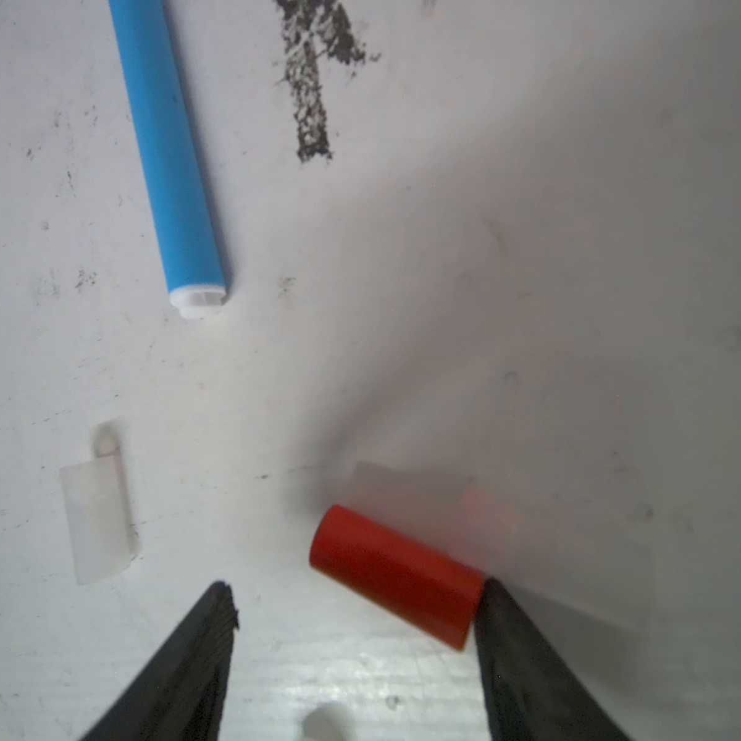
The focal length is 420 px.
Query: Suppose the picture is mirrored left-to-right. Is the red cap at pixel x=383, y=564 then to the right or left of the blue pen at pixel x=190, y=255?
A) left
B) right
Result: A)
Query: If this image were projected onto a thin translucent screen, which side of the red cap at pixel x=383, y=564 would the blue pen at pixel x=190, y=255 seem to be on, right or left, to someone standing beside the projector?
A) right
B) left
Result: B)
